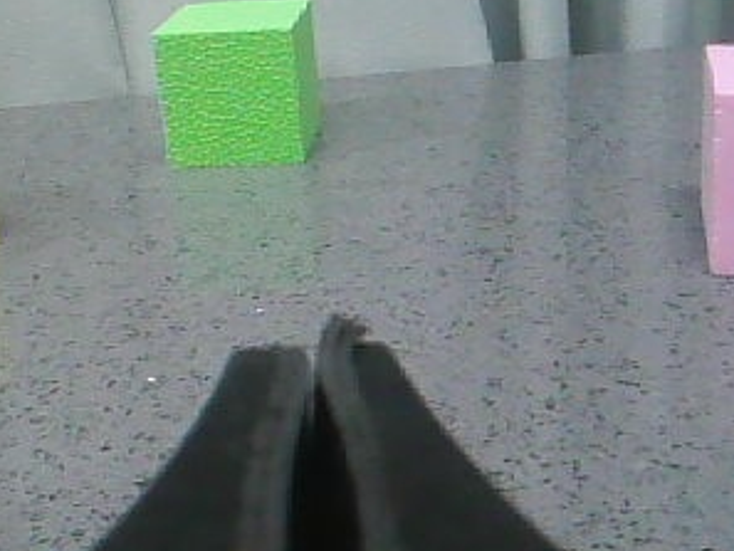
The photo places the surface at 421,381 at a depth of 13.3 inches.
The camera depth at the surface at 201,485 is 3.5 inches.
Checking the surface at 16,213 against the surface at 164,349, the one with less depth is the surface at 164,349.
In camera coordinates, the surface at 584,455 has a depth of 11.9 inches.
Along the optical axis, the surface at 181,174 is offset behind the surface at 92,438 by 7.5 inches.
